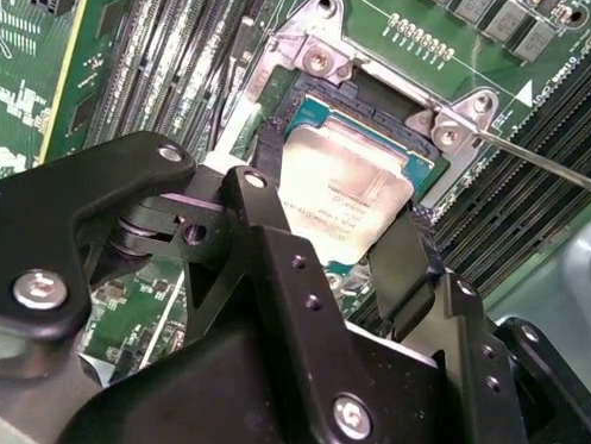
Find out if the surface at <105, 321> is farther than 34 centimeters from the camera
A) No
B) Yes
A
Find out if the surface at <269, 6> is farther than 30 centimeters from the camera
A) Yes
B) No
B
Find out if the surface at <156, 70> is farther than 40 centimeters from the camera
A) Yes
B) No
B
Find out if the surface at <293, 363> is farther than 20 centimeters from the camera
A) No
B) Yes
A
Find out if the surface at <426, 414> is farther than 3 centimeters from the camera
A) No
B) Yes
B
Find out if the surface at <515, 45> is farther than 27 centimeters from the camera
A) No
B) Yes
A
